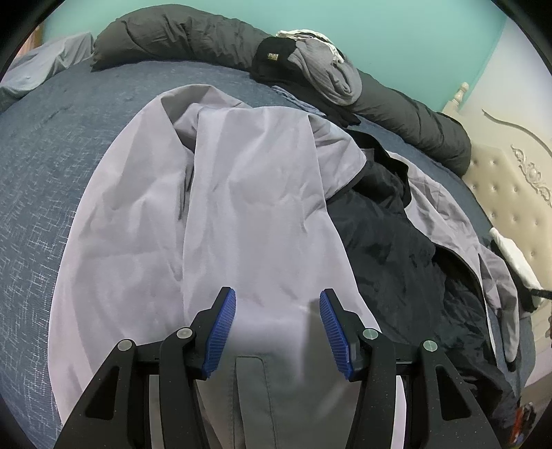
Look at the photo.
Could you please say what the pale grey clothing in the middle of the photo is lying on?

The pale grey clothing is lying on a bed.

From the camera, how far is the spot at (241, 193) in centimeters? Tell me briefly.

Depth: 13.0 centimetres.

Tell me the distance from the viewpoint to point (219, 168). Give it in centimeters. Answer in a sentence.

Point (219, 168) sits about 12.9 centimetres away.

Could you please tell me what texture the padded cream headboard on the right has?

Button-tufted

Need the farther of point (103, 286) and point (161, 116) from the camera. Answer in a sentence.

The farther one is point (161, 116).

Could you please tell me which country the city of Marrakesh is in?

Marrakesh is in Morocco.

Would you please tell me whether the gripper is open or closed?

It is open.

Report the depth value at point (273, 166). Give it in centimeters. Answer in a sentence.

It's roughly 13.8 centimetres from the lens.

